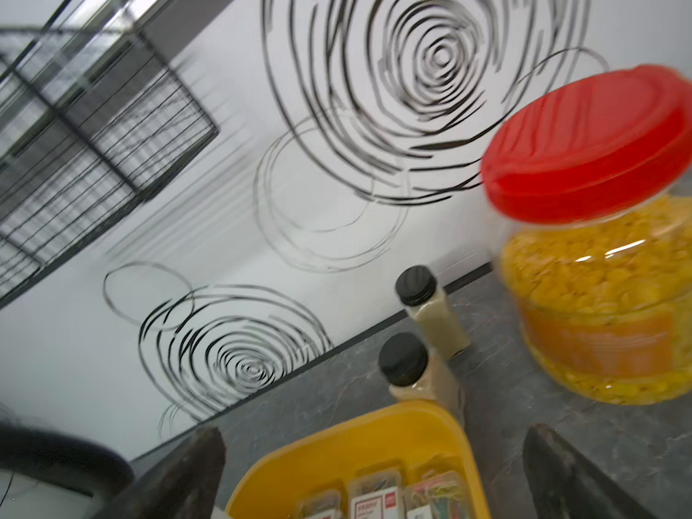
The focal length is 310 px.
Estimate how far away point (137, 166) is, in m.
0.319
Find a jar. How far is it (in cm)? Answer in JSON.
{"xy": [613, 192], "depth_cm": 14.6}
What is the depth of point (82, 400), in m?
0.543
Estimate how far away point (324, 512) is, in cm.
28.7
